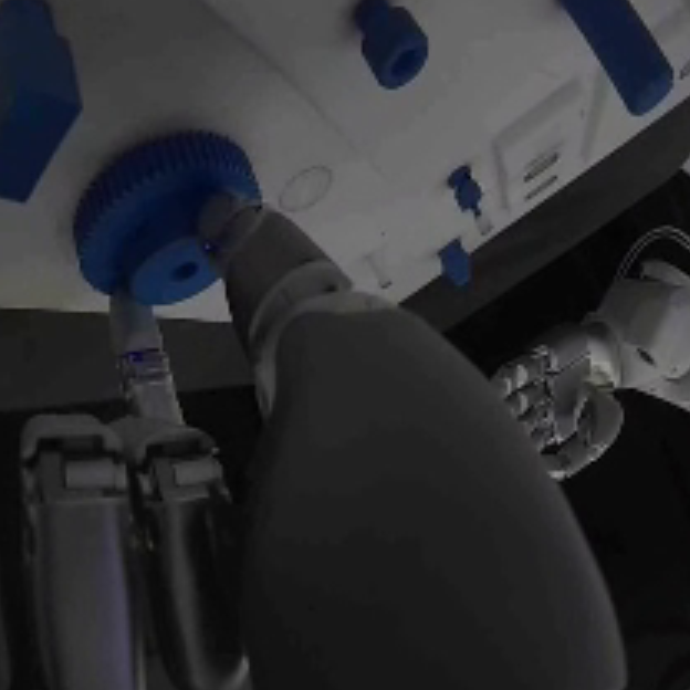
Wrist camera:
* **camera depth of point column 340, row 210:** 7.9 in.
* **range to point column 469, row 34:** 4.5 in.
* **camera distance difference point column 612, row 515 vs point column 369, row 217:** 27.8 in.
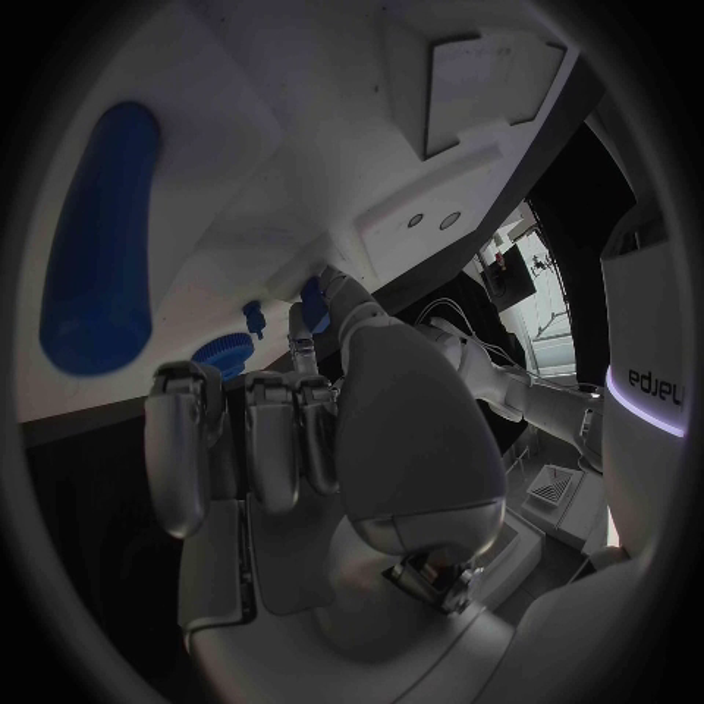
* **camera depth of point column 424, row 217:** 5.1 in.
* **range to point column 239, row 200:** 2.4 in.
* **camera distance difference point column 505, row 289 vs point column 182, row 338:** 45.9 in.
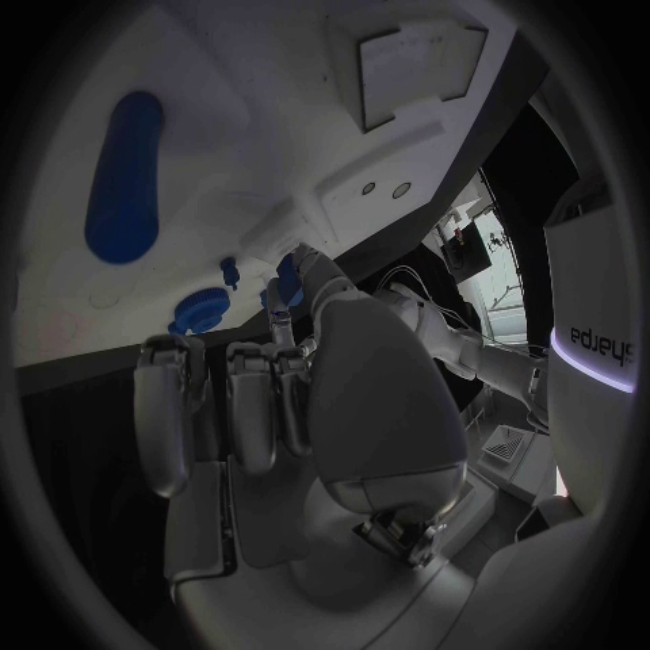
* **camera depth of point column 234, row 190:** 3.4 in.
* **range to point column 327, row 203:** 5.2 in.
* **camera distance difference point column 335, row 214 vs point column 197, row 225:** 2.5 in.
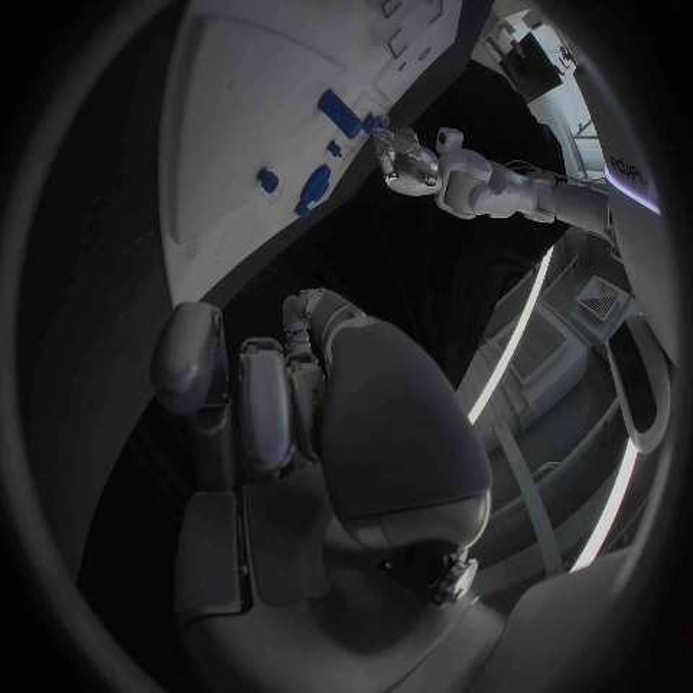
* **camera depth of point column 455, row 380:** 40.3 in.
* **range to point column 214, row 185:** 3.5 in.
